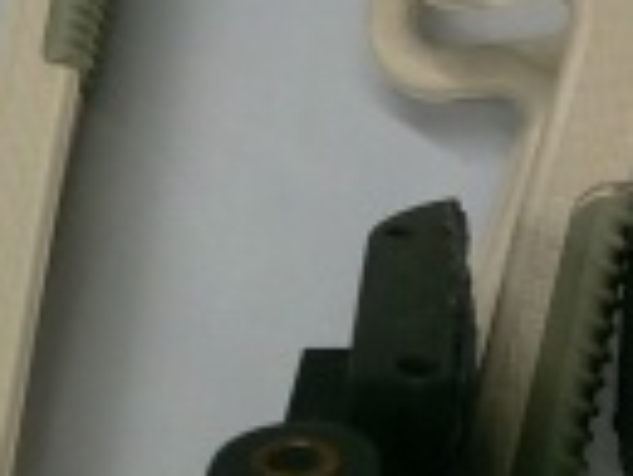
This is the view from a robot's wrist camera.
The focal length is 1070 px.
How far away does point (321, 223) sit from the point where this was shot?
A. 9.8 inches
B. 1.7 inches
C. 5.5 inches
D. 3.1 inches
C
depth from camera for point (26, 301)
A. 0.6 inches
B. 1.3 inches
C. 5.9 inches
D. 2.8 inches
C
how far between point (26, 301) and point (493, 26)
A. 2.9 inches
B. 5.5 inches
A
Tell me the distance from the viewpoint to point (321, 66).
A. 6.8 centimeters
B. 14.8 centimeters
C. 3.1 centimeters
B
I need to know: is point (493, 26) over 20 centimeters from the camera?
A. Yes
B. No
B
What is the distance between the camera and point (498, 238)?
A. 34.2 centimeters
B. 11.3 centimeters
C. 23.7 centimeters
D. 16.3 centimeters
B
